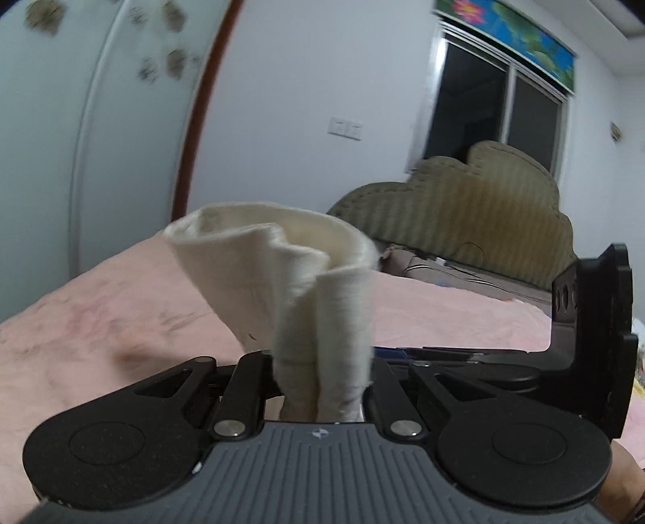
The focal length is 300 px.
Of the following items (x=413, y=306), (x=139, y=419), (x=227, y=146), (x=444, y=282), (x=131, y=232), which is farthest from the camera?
(x=227, y=146)

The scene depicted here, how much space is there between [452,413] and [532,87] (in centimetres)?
243.2

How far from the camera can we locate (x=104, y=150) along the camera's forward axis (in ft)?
2.559

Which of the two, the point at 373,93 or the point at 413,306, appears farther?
the point at 373,93

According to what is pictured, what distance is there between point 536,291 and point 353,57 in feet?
6.370

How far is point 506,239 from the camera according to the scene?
1639 mm

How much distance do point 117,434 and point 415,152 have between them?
70.55 inches

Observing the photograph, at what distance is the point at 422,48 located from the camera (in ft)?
4.520

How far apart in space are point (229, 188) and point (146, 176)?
1.727ft

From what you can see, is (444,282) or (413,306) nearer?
(413,306)

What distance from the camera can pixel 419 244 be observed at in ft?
5.407

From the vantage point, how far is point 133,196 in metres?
1.083

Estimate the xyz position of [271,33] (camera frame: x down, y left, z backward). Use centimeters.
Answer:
(-140.6, 26.9, -133.5)

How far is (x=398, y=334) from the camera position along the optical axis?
1.862ft

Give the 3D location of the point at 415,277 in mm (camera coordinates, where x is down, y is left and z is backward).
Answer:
(20, -432, -1284)

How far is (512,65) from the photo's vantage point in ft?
4.482

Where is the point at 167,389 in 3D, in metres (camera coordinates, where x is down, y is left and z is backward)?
(0.036, 0.046, -0.079)

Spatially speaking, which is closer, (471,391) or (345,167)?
(471,391)

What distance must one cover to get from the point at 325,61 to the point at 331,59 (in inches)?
1.68

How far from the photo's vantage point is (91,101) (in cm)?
61.2

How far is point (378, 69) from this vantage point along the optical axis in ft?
4.682

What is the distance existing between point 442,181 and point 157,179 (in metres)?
1.518

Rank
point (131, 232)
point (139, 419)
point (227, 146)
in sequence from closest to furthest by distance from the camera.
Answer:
1. point (139, 419)
2. point (131, 232)
3. point (227, 146)
